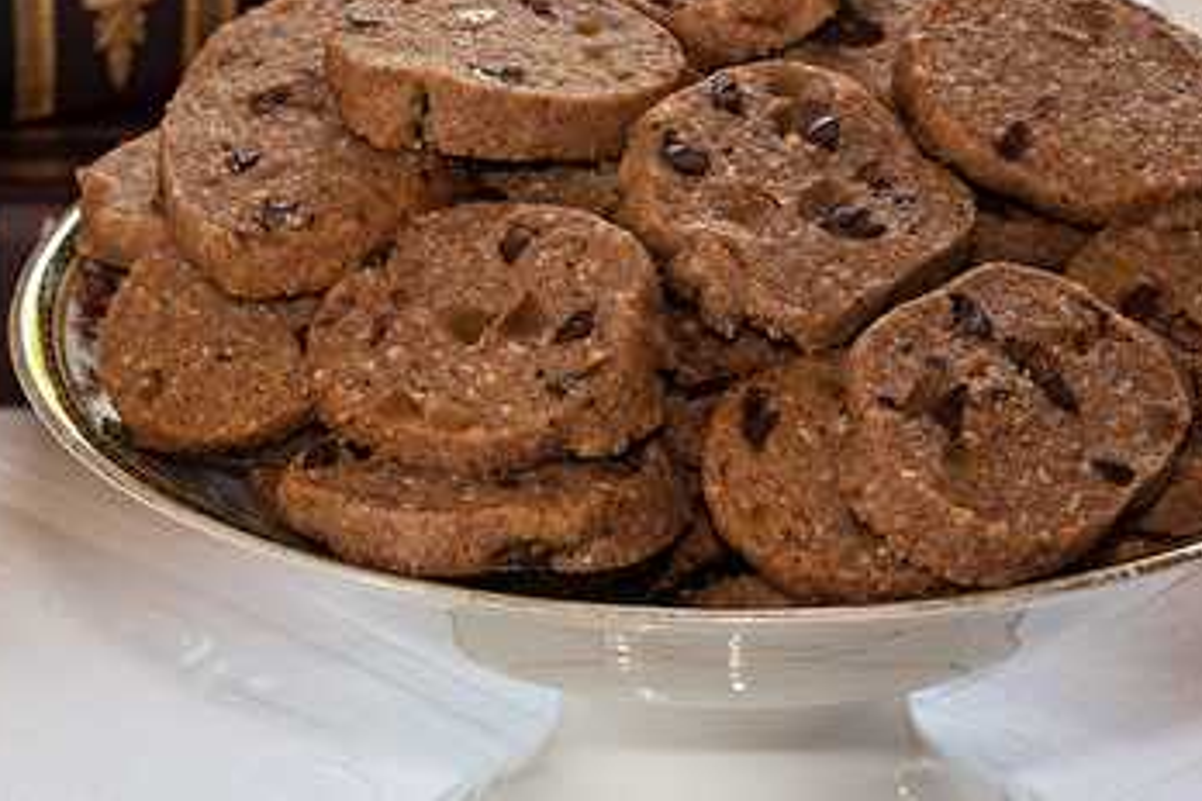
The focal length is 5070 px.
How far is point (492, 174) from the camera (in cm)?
81.2
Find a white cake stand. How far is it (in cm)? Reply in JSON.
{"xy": [716, 657], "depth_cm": 77.1}
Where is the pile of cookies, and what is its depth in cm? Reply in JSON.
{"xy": [744, 267], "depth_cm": 76.9}
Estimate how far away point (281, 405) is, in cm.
78.6
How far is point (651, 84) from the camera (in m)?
0.794
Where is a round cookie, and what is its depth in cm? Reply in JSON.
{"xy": [481, 512], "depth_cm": 75.2}
